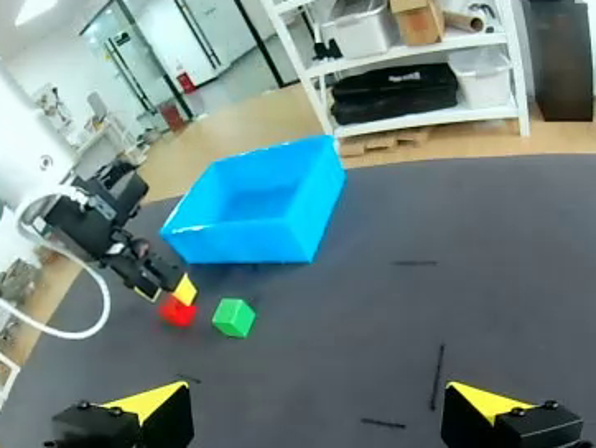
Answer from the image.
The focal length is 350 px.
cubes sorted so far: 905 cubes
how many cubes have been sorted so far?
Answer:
905 cubes have been sorted so far.
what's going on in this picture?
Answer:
a robot arm with yellow-tipped fingers is at a red cube next to a green cube and a blue box on a dark table, with white shelves behind.
How far does the camera sit from the point at <180, 121>? (in centimetres) Digits only.
Answer:
421.8
What's the depth to the blue plastic box at <257, 203>? (in centimetres) Digits only.
Answer:
55.2
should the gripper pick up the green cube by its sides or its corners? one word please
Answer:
sides
Range to the point at <188, 374>? (in centimetres) Digits only.
Answer:
35.7
Quick one: depth of the green cube at <236, 318>? (in centimetres) Digits only.
Answer:
35.1
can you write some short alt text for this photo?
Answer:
a robot arm reaches for a small block beside an open bin on a dark tabletop.
